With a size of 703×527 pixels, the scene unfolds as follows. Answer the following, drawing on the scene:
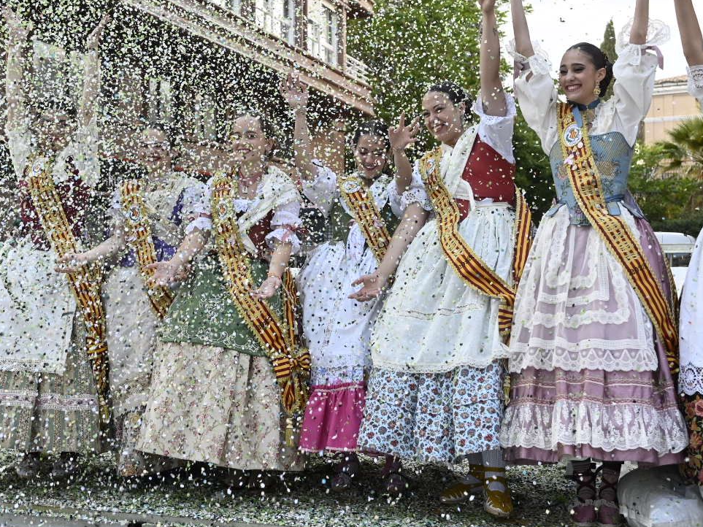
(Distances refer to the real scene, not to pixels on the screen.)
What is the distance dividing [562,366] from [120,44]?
953cm

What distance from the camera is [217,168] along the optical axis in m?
4.59

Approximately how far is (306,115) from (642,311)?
206cm

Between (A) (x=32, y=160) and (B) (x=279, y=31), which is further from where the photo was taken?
(B) (x=279, y=31)

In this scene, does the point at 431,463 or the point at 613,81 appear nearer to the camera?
the point at 613,81

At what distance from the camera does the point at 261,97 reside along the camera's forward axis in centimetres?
1079

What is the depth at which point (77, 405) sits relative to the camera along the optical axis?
14.7 feet

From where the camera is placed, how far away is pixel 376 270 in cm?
432

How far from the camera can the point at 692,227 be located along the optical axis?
24537 mm

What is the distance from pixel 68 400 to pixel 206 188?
3.88 feet

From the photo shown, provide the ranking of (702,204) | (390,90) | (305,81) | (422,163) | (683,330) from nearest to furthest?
1. (683,330)
2. (422,163)
3. (305,81)
4. (390,90)
5. (702,204)

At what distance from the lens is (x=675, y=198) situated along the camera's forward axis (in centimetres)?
2907

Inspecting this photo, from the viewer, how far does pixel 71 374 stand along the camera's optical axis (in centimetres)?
449

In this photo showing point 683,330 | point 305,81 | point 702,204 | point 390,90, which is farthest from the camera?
point 702,204

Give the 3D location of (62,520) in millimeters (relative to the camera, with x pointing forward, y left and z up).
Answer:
(3667, 1097, -974)

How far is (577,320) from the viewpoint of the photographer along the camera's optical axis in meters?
3.62

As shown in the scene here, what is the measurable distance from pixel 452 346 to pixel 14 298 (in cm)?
212

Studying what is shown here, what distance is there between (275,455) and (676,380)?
1674mm

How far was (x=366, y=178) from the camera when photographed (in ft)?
15.1

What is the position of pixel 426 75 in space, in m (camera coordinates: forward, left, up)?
(7.57, -0.60, 1.50)

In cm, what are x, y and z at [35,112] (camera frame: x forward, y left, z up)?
(496, 166, 79)

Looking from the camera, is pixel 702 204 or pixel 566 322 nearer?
pixel 566 322

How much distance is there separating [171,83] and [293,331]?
7364 mm
